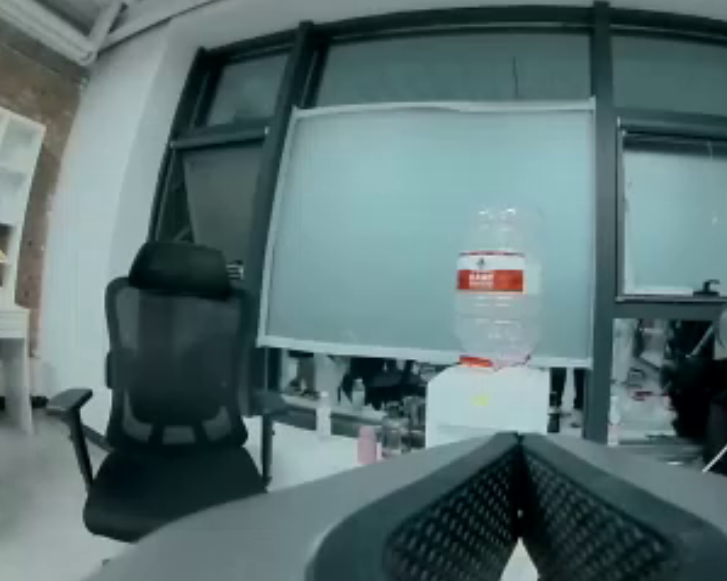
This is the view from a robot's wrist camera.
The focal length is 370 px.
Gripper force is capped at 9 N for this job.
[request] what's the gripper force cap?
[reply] The gripper force is capped at 9 N.
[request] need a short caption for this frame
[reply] A wrist camera view of an office with a mesh chair and a bottled water cooler in front of dark-framed windows.
[request] how far away is pixel column 268, row 292 from the camera in this shot
Answer in m. Format: JSON
[reply] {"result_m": 1.96}
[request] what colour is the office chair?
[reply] The office chair is black.
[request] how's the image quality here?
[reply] It's soft and low-res, with a cool tint and wide-angle distortion.
[request] Is the gap between the camera and the dispenser at column 480, row 404 smaller than 2 m? Format: JSON
[reply] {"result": true}
[request] How far from the camera would you say pixel column 275, row 108 is in m? Format: JSON
[reply] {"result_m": 1.93}
